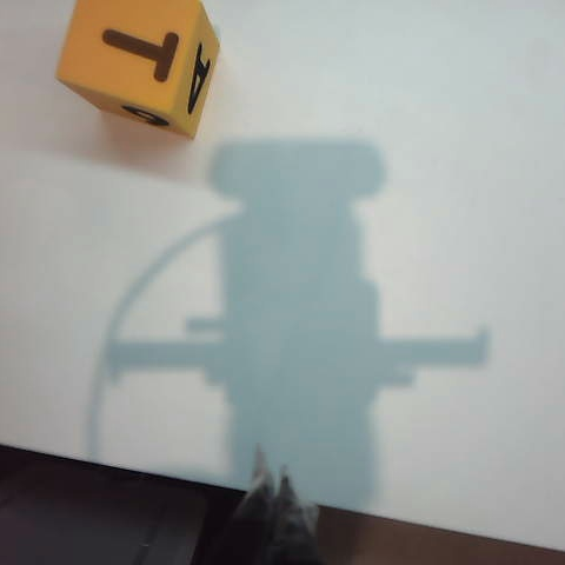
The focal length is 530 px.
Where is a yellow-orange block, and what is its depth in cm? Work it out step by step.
Pixel: (138, 58)
Edges: (69, 32), (211, 73)
Apparent span = √((211 - 69)² + (73 - 32)²) = 148 px
Physical span ≈ 6.6 cm
Distance = focal length · physical span / apparent span = 530 · 6.6 / 148 = 23.6 cm
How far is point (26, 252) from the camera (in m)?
0.28
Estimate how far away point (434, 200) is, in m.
0.29
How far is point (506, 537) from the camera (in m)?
0.29
